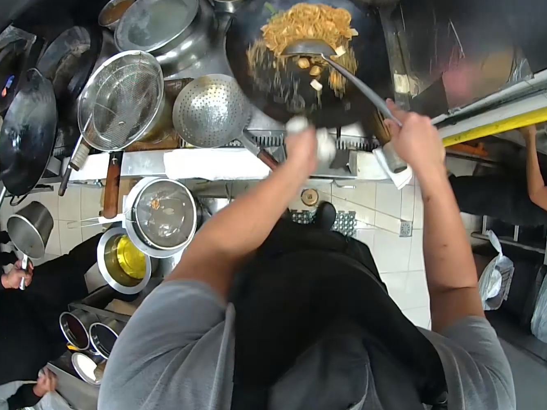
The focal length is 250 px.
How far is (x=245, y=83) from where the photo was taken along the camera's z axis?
566 mm

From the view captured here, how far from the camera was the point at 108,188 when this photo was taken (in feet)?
1.626

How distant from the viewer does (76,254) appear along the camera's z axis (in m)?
0.957

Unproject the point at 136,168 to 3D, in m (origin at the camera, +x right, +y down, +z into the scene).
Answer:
(-0.421, -0.114, 0.686)

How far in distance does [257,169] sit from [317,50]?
37.3 cm

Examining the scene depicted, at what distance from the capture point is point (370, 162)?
69.4 cm

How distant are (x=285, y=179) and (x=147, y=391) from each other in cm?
40.4

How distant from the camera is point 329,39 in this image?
0.577m

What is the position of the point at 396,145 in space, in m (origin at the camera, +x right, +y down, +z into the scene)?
(0.204, -0.102, 0.375)

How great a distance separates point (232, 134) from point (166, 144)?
22.2 cm

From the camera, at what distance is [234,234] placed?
0.401 meters

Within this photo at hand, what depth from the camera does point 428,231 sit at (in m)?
0.371

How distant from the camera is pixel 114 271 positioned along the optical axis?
32.33 inches

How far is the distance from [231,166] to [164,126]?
0.766ft

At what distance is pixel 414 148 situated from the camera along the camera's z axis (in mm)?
341

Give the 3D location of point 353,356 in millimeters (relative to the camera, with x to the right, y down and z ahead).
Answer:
(79, 151, 209)

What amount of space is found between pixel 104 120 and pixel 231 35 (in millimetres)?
417
